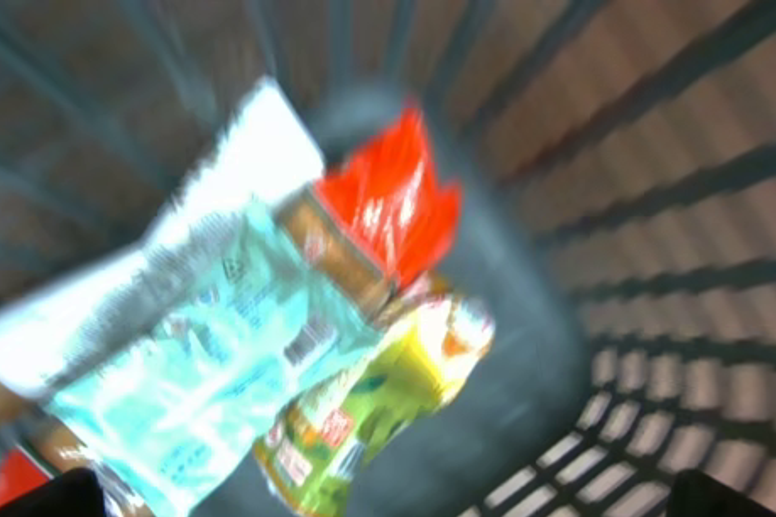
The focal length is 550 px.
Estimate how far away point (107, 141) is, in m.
0.213
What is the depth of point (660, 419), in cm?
25.2
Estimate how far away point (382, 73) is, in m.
0.284
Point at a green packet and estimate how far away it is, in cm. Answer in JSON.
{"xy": [337, 424], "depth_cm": 25.5}
